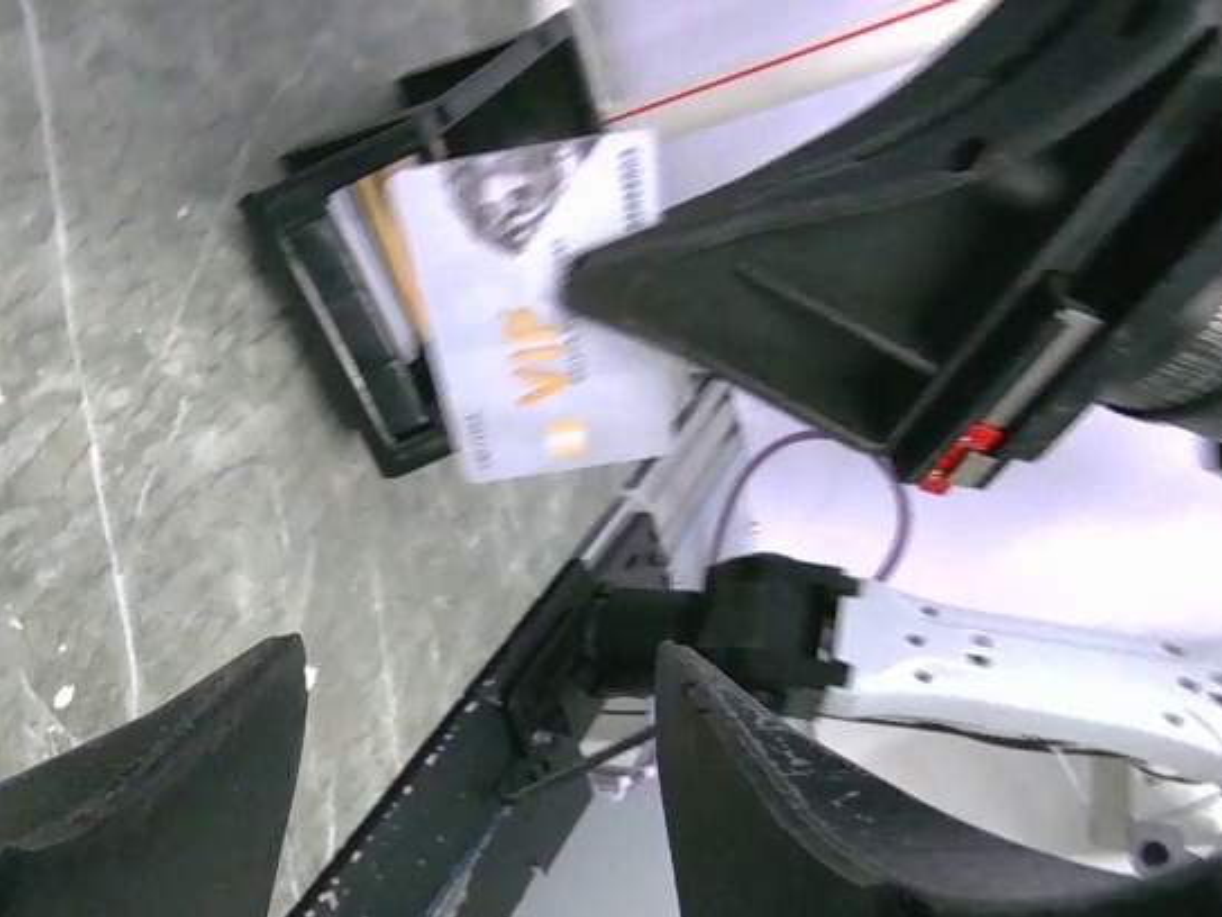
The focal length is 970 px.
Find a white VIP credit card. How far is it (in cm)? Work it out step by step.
Pixel: (562, 403)
Endpoints: (519, 149), (565, 470)
Apparent size = √((565 - 519)² + (470 - 149)²) = 324 px
Actual size ≈ 7.3 cm
Distance = focal length · actual size / apparent size = 970 · 7.3 / 324 = 21.9 cm
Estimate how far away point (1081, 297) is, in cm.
18.3
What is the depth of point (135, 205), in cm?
32.7
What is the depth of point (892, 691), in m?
0.468
